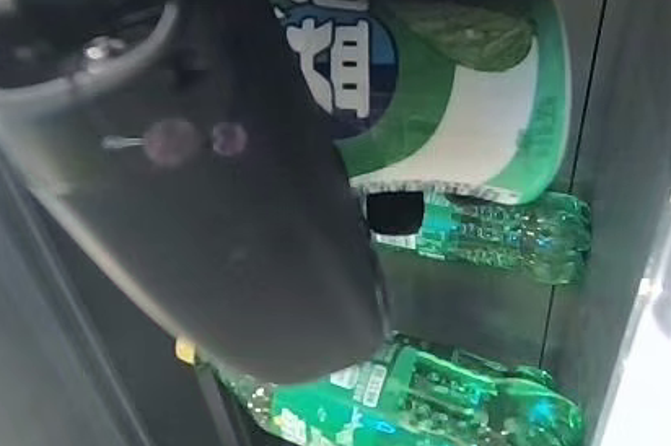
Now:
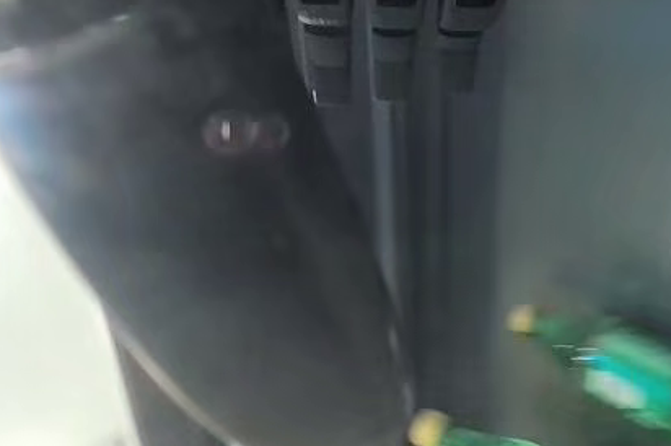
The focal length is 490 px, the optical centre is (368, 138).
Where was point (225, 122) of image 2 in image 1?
moved
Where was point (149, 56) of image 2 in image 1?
moved
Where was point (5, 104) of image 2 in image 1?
moved
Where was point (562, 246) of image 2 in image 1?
hidden
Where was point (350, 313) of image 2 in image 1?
on the gripper
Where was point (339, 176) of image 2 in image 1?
on the gripper
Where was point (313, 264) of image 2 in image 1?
on the gripper
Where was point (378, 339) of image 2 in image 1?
on the gripper
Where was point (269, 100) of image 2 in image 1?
on the gripper
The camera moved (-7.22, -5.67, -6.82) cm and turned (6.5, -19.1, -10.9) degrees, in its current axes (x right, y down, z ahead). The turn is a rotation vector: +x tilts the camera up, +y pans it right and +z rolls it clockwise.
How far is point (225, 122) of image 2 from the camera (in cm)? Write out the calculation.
In image 1: it moved, so can't triangulate
Depth ~ 5.4 cm
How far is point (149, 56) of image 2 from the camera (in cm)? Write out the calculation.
In image 1: it moved, so can't triangulate
Depth ~ 5.0 cm
